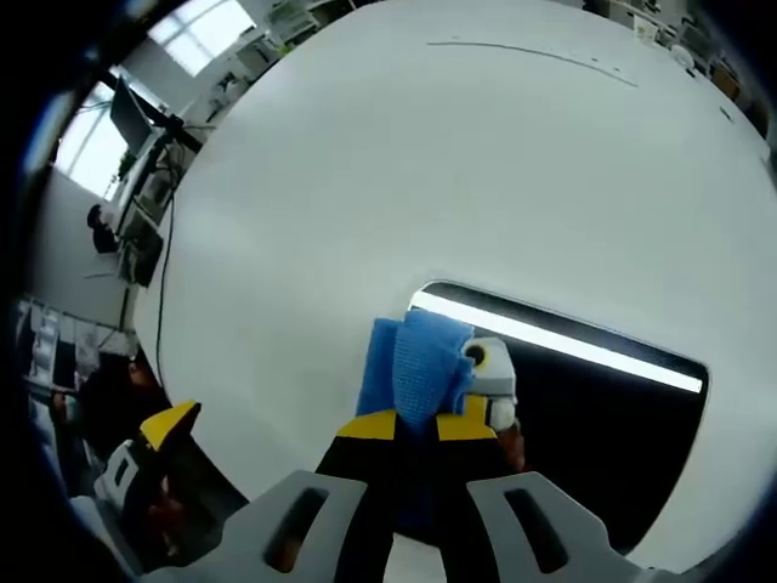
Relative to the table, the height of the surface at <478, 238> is 0.0 inches.
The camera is 5.6 inches above the table.
